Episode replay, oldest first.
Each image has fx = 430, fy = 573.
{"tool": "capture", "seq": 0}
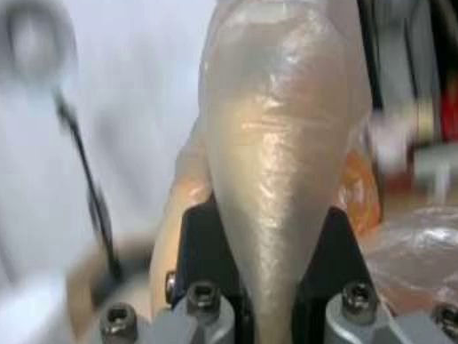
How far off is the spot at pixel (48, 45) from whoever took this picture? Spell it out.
Fifty-nine centimetres.
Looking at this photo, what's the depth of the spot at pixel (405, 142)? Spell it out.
One hundred seventeen centimetres.
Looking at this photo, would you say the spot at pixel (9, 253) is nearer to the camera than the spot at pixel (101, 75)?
No.
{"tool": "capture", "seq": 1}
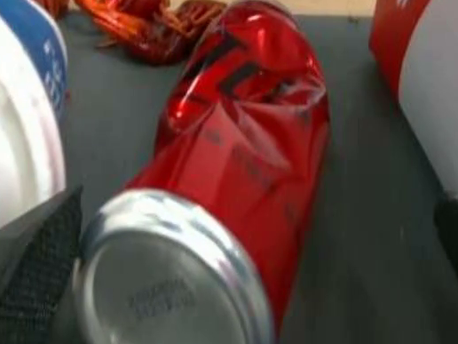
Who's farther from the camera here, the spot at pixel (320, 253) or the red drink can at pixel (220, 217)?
The spot at pixel (320, 253).
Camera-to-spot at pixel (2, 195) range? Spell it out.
Twelve centimetres.
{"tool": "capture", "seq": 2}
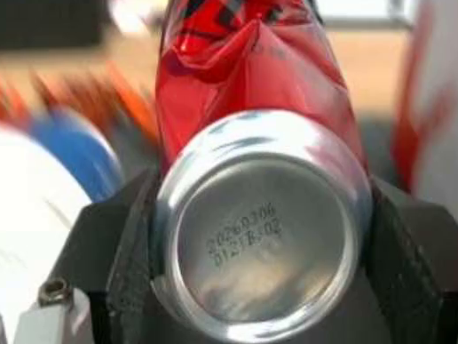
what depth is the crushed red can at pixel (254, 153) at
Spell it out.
Ten centimetres.
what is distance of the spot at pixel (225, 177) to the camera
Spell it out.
Eleven centimetres.
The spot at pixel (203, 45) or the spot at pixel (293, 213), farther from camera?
The spot at pixel (203, 45).
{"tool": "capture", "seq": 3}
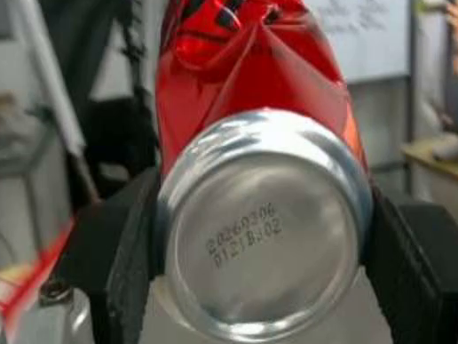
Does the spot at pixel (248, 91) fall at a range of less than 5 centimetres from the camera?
No.
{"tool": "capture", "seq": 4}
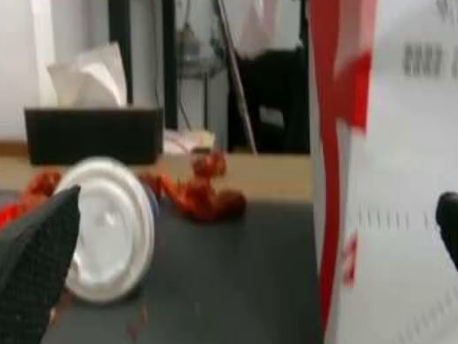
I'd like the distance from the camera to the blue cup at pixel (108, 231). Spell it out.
Thirty-six centimetres.
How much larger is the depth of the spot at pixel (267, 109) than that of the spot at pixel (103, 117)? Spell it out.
Two hundred five centimetres.
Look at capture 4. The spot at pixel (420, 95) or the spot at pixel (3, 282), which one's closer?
The spot at pixel (3, 282).
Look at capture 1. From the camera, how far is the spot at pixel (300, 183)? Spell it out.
Fourteen centimetres.
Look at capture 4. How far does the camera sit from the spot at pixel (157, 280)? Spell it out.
Forty-one centimetres.
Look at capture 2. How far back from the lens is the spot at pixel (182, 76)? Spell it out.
Thirteen centimetres.
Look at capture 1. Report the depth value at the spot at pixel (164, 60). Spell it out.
Twenty-eight centimetres.
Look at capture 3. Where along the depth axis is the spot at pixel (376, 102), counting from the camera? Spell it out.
Two hundred forty-three centimetres.
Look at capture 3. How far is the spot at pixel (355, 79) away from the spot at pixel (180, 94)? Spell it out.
Two hundred forty-one centimetres.
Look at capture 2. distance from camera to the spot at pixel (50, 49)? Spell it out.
Fifty-one centimetres.
